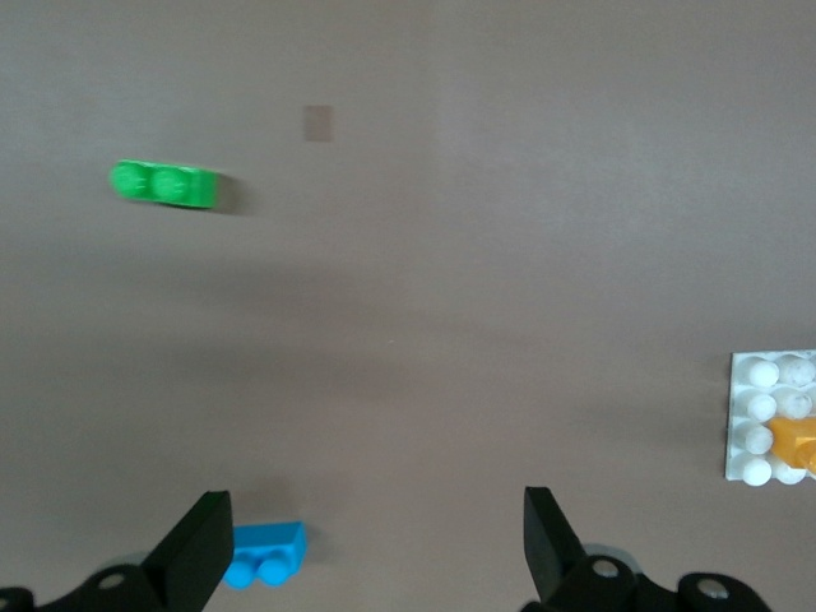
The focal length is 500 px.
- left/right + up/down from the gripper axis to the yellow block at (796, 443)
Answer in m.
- Shift 0.344 m right and 0.075 m down.
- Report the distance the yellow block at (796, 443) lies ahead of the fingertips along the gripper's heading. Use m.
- 0.257 m ahead.
